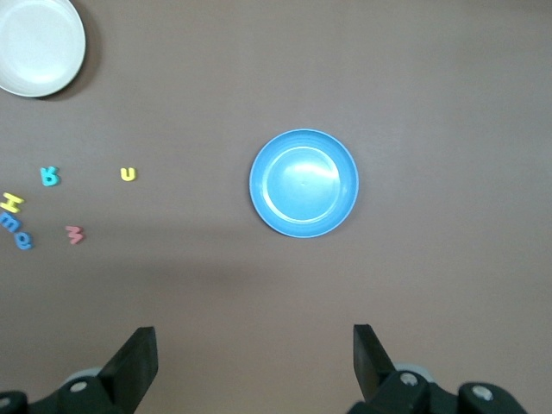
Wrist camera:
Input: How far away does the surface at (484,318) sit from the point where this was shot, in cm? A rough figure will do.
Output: Roughly 65 centimetres from the viewpoint.
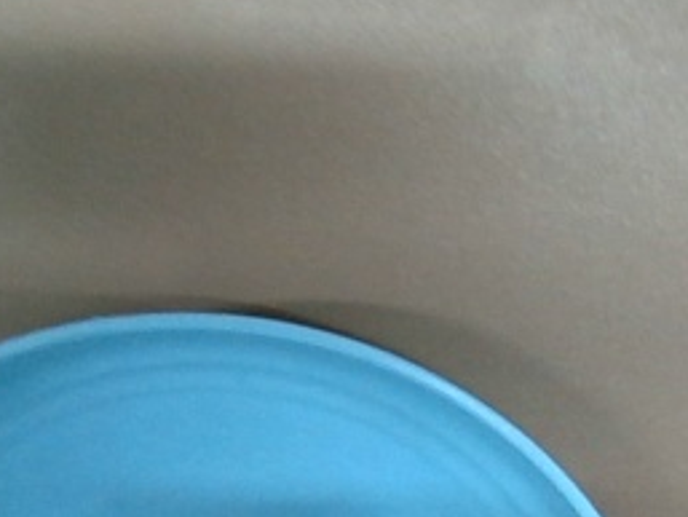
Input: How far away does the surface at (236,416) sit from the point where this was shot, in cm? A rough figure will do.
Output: Roughly 22 centimetres from the viewpoint.
